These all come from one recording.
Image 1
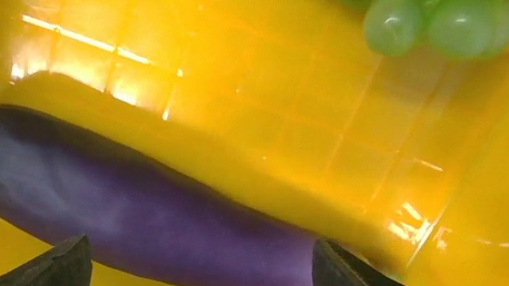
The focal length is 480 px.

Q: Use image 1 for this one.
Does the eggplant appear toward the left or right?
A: Left.
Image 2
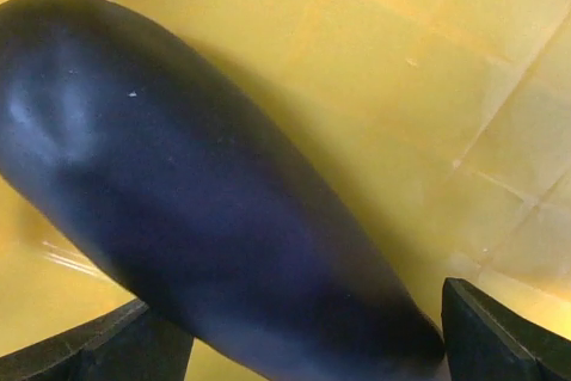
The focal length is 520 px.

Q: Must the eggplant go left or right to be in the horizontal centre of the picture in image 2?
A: Right.
